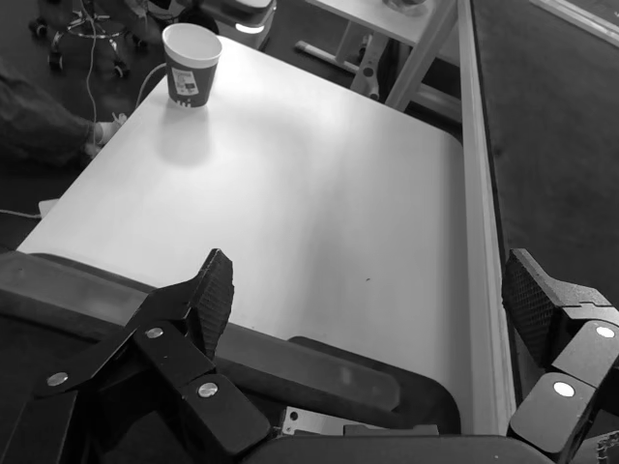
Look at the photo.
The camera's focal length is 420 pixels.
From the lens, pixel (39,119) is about 1345 mm away.
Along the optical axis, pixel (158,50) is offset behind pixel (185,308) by 1916 mm.
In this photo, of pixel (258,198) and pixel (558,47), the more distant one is pixel (558,47).
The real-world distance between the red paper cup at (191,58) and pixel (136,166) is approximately 178 mm.
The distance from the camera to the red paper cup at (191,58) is 632 mm.
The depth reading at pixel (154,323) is 106 mm.
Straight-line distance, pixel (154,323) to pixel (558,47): 901 mm.
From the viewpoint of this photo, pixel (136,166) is 618 mm away.
